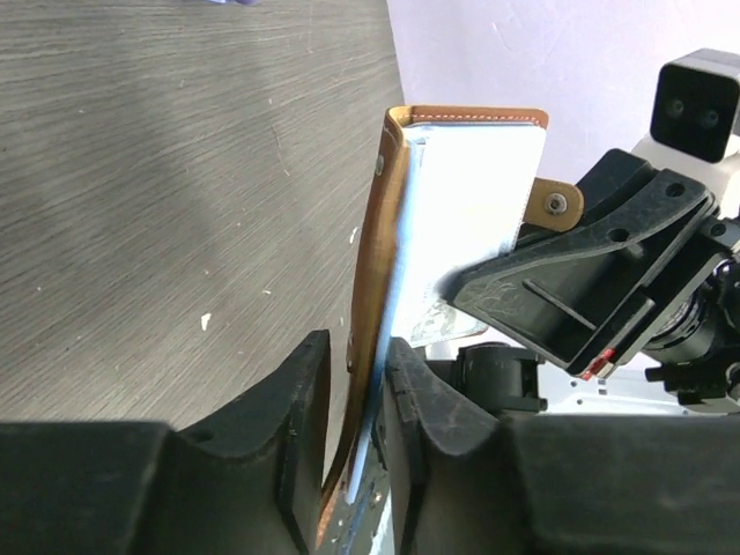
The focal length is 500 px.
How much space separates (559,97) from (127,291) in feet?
2.009

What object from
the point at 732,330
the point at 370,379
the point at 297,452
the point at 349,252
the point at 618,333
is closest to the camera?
the point at 297,452

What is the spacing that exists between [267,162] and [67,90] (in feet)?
0.500

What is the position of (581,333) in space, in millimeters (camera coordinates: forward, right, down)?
(234, 99, 26)

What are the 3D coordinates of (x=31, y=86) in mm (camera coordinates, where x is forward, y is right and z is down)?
(190, -131, -74)

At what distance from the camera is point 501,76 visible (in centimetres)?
66.5

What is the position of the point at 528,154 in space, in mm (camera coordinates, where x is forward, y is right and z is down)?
(185, 59, -45)

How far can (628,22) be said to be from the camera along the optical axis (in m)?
0.603

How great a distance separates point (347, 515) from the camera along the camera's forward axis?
0.428 m

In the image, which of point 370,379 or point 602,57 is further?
point 602,57

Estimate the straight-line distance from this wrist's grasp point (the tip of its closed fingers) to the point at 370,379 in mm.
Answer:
40

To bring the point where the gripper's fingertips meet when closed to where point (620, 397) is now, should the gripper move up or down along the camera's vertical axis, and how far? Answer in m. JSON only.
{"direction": "down", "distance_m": 0.101}

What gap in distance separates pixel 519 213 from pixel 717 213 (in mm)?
102

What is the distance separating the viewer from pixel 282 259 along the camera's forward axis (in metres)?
0.358

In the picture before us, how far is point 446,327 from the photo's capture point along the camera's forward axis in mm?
216

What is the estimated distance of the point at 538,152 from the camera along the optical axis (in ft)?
0.614

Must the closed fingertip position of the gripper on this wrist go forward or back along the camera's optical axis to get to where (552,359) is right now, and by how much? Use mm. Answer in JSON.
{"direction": "forward", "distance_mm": 83}

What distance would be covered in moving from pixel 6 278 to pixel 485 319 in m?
0.185

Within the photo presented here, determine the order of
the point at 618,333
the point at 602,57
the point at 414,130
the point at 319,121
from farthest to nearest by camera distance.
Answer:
1. the point at 602,57
2. the point at 319,121
3. the point at 618,333
4. the point at 414,130

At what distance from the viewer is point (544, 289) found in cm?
22.0

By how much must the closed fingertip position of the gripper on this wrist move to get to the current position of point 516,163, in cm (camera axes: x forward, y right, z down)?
(3.4, 5.9, -6.0)

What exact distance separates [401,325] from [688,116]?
174 mm

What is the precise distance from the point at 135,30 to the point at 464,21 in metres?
0.514

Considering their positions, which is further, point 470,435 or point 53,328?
point 53,328

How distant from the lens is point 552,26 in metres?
0.624

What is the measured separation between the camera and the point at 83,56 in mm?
213

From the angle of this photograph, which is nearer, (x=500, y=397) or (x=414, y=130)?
(x=414, y=130)
